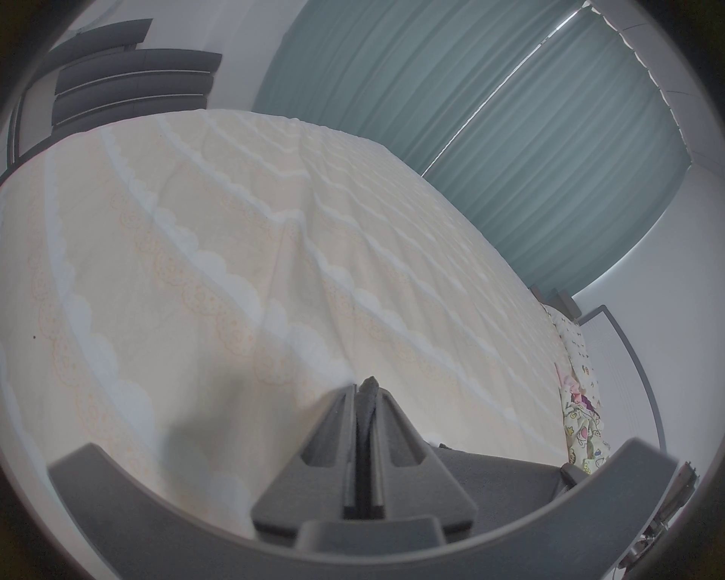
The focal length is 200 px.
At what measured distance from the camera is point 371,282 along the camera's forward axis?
16.9 cm

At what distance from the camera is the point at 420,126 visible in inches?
41.77

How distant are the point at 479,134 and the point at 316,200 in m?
1.447

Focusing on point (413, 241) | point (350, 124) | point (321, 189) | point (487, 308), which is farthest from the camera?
point (350, 124)

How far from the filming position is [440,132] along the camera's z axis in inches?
40.92

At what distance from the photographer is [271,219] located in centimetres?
14.3

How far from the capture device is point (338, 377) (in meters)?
0.103

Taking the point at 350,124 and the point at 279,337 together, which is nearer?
the point at 279,337

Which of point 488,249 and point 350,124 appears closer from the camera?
point 488,249

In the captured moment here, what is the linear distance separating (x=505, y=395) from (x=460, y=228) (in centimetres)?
56.6

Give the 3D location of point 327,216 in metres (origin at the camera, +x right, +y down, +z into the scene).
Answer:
(-0.034, -0.074, 0.191)

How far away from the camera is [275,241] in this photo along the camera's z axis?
13.3 cm

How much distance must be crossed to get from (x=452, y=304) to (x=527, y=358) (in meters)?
0.276

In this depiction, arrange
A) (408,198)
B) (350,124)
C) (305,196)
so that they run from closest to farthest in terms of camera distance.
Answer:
(305,196) → (408,198) → (350,124)

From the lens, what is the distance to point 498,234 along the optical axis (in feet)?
4.193

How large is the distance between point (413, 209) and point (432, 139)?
1.156 m

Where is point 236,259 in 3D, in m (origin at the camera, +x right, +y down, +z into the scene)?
(-0.076, -0.018, 0.108)

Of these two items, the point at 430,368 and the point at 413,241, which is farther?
the point at 413,241

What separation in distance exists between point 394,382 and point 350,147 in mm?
596

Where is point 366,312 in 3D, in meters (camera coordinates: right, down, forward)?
(0.004, 0.017, 0.144)

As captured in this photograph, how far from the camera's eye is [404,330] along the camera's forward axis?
158 millimetres

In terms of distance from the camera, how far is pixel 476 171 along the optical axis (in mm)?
1099

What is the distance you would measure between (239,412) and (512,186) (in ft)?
5.459
